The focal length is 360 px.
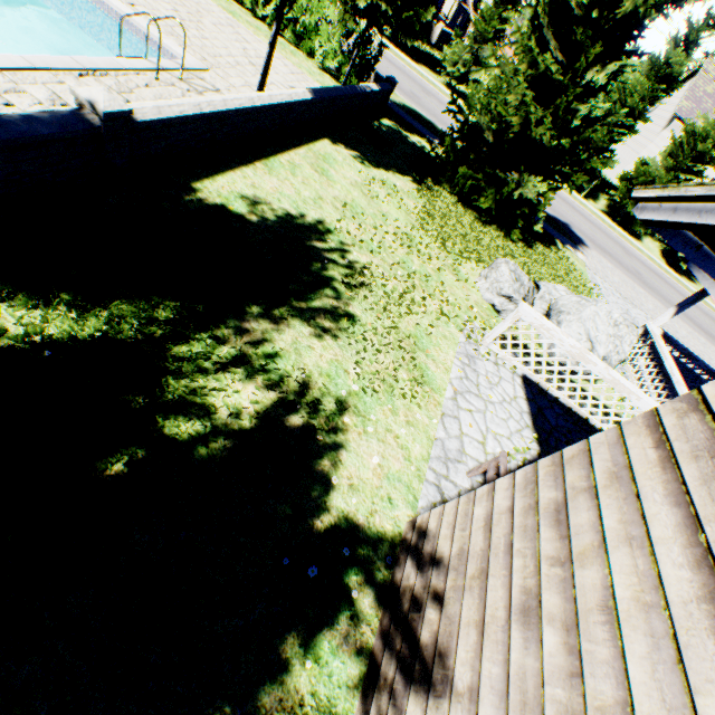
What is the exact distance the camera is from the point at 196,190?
580 cm

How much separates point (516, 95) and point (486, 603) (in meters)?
12.0

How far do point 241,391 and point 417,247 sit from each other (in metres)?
5.94

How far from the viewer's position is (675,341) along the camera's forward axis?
10.8 meters

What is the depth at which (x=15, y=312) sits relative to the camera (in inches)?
135

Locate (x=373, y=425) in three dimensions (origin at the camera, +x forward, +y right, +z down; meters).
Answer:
(4.74, 0.21, 0.90)

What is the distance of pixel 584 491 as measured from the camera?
2316 millimetres

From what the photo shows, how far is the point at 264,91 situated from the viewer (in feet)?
28.9

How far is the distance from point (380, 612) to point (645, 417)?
9.43 feet

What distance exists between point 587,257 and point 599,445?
1737 cm

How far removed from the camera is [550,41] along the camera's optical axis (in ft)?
28.7

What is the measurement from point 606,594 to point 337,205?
775 centimetres

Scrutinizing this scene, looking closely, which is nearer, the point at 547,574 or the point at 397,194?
the point at 547,574

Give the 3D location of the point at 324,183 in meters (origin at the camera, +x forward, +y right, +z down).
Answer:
(8.13, -0.75, -3.95)

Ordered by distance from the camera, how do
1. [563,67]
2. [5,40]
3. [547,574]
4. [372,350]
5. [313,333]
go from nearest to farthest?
1. [547,574]
2. [313,333]
3. [372,350]
4. [5,40]
5. [563,67]

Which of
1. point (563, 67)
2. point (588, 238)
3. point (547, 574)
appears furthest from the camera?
point (588, 238)

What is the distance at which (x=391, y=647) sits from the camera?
3010 mm

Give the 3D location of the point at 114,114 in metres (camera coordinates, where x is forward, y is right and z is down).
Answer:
(4.39, -2.99, -2.99)

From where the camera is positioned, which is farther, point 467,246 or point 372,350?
point 467,246

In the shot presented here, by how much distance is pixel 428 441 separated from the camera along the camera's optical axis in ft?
16.5

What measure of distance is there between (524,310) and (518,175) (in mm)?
6734

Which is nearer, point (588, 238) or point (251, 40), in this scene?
point (251, 40)

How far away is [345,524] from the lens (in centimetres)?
378
